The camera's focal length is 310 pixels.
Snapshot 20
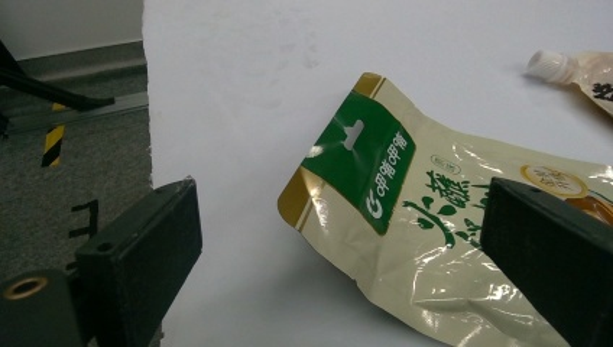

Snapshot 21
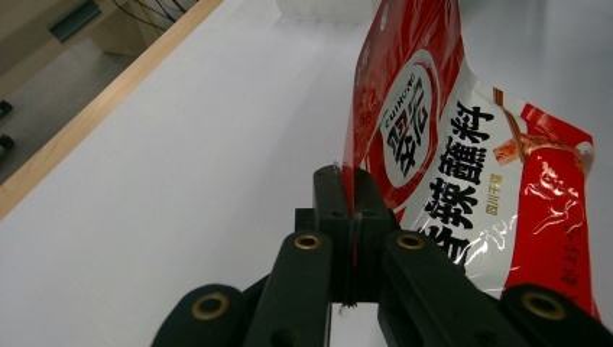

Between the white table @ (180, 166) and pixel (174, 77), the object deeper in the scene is pixel (174, 77).
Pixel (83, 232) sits 27.3 centimeters from the camera.
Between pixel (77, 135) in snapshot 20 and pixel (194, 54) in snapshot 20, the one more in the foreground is pixel (194, 54) in snapshot 20.
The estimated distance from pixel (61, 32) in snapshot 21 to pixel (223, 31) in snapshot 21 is 111.5 centimeters.
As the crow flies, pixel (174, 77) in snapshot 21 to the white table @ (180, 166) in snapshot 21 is 14.8 centimeters.
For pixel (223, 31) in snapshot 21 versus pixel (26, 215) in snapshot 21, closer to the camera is pixel (26, 215) in snapshot 21.
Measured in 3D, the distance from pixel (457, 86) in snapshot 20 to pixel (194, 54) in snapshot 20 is 20.7 centimeters.
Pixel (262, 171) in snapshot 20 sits 18.0 centimeters from the camera.
